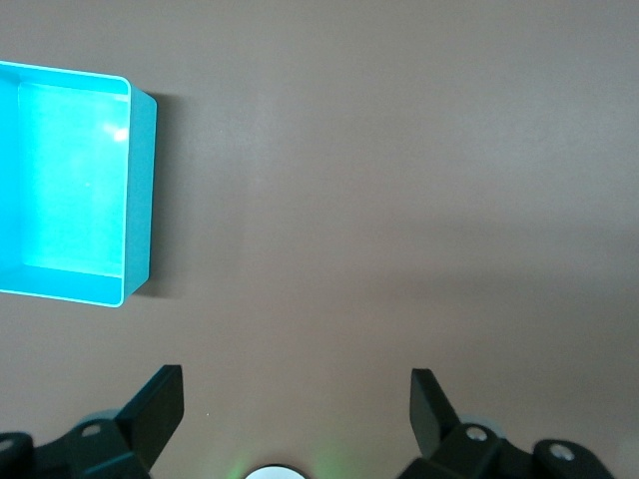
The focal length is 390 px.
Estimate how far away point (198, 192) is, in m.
0.630
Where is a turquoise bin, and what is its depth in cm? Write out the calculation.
Pixel: (78, 129)
Edge pixels: (68, 299), (79, 72)
Span in the image = √((79 − 68)² + (299 − 72)²) = 227 px
Physical span ≈ 32.4 cm
Depth = focal length × physical span / span in the image = 390 × 32.4 / 227 = 55.7 cm
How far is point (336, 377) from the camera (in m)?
0.683
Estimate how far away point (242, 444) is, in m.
0.713
